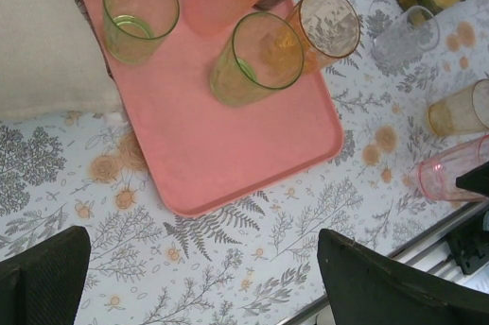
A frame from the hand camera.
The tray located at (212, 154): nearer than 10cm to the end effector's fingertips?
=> No.
